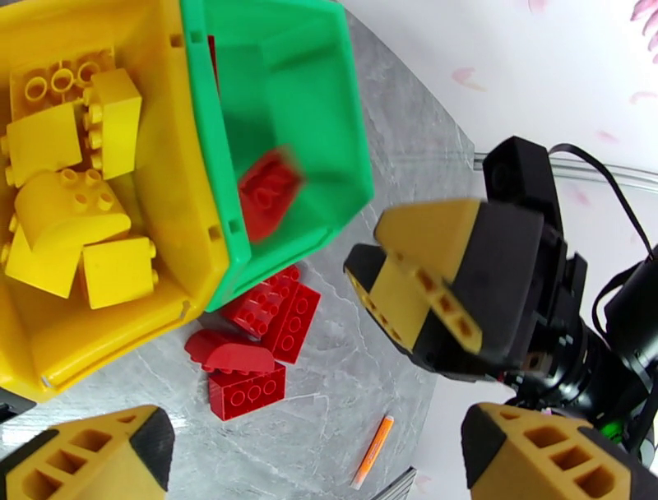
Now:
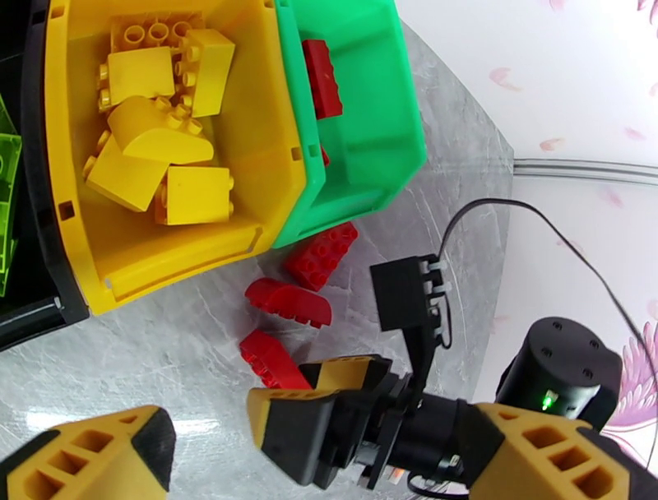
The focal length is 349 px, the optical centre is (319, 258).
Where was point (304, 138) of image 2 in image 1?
[223, 213]
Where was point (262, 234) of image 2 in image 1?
[191, 308]
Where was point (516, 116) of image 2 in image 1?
[479, 114]
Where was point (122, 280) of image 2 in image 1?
[58, 374]
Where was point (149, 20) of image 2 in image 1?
[53, 64]
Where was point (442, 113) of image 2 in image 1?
[397, 118]
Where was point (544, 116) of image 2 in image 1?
[509, 115]
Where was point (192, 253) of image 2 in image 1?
[120, 338]
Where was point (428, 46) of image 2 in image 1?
[384, 44]
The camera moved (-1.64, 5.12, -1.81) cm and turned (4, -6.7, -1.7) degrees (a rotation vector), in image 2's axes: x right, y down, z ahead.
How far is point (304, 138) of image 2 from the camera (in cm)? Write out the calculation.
Match in image 1: (223, 213)
Lens distortion: small
With the camera's turn undone = (223, 213) rotated by (-4, 6.7, 1.7) degrees = (267, 236)
Disparity in y = 236 - 138 = 98 px
Pixels from centre = 236 - 258 = -22 px
Depth = (focal length * move down - pixels from centre * move ahead) / disparity = (349 * 5.12 - (-22) * (-1.81)) / 98 = (1786.88 - 39.82) / 98 = 1747.06 / 98 = 17.8 cm
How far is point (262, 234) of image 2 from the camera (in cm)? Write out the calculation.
Match in image 1: (191, 308)
Lens distortion: too large to triangulate
Depth ~ 20.1 cm
